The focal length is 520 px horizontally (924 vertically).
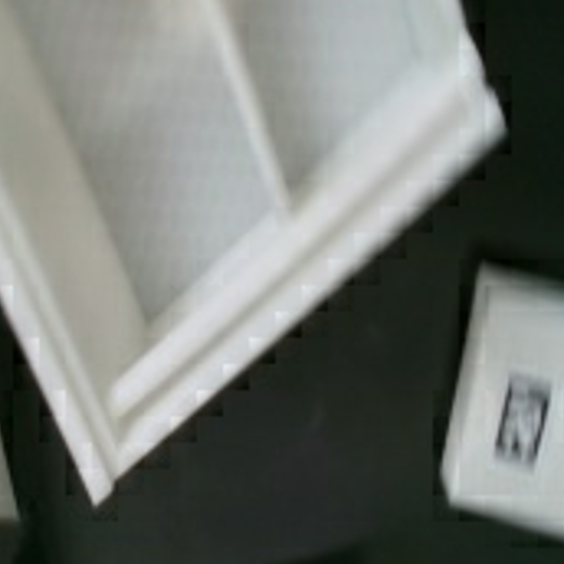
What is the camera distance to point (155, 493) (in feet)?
0.750

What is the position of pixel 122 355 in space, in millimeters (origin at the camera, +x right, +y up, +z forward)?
(-56, -15, 181)

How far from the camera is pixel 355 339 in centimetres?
22.2

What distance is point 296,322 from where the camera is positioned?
0.218m

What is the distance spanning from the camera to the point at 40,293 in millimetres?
147

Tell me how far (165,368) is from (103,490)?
0.090 ft

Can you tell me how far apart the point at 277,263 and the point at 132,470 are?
0.107 metres

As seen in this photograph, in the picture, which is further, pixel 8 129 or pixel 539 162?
pixel 539 162

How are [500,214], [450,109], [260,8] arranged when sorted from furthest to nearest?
[500,214], [260,8], [450,109]

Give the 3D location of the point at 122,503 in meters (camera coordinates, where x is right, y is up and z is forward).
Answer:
(-0.070, -0.055, 0.228)

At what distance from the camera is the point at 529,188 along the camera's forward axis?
0.215m

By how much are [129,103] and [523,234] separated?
162 millimetres

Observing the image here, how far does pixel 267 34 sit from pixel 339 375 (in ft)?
0.285

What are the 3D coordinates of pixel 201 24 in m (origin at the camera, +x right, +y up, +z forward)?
(-0.029, 0.053, 0.189)

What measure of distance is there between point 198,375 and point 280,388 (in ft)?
0.233

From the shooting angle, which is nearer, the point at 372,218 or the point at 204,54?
the point at 372,218

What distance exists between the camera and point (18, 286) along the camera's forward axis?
143 mm

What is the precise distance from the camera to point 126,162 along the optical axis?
0.197 meters

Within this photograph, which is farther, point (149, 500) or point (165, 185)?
point (149, 500)

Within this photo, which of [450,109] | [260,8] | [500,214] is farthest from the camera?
[500,214]

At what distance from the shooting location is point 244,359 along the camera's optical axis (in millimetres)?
154

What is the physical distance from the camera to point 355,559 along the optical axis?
245 millimetres

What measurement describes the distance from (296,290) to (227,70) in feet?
0.212
